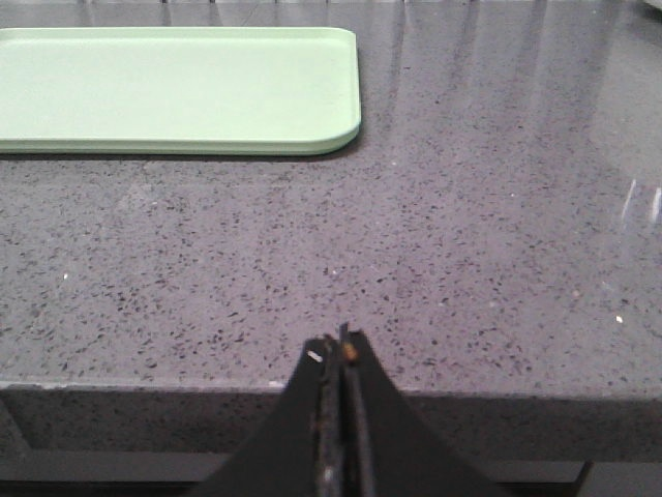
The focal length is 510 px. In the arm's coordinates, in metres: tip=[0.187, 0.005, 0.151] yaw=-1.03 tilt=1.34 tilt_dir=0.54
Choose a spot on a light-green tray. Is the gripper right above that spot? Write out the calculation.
Light-green tray: at (152, 90)
Spot straight below the gripper: (347, 493)
Offset right in the picture ~ -0.138 m
Offset up in the picture ~ 0.309 m
Picture right, in the arm's axes = (cos(yaw), sin(yaw)) = (cos(-1.03), sin(-1.03)) = (0.515, -0.857)
Picture up, in the arm's axes = (-sin(yaw), cos(yaw)) = (0.857, 0.515)
Move = offset right * picture right + offset up * picture up = -0.138 * (0.515, -0.857) + 0.309 * (0.857, 0.515) = (0.194, 0.277) m
Target = tip + move = (0.187, 0.005) + (0.194, 0.277) = (0.381, 0.282) m
Distance to move = sqrt(0.194**2 + 0.277**2) = 0.338 m
Lined up (within 0.02 m)? 0.338 >= 0.02, so no
